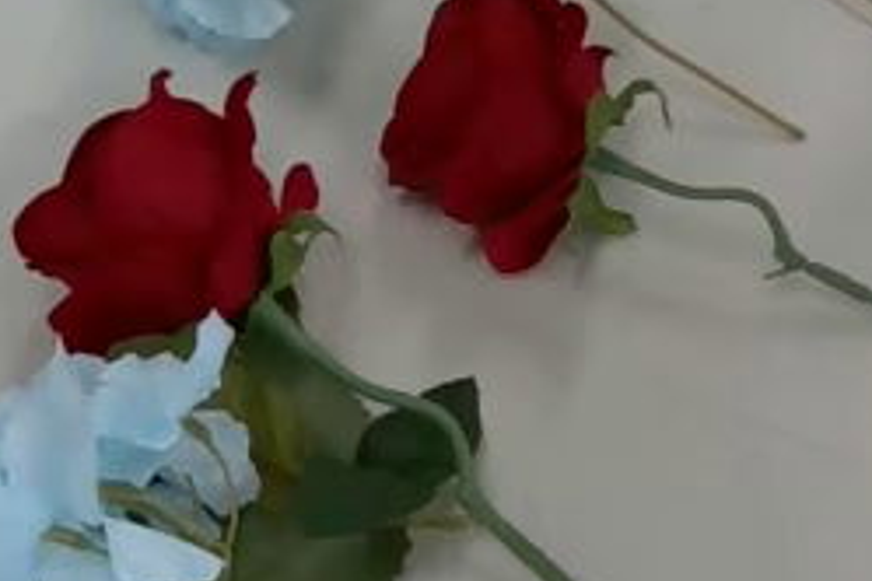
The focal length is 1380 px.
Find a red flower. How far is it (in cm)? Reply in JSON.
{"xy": [162, 215], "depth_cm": 34.7}
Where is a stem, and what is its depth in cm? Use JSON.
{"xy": [789, 253], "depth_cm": 48.5}
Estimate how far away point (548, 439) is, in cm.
42.4
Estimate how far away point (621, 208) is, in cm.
48.3
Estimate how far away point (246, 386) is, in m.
0.36
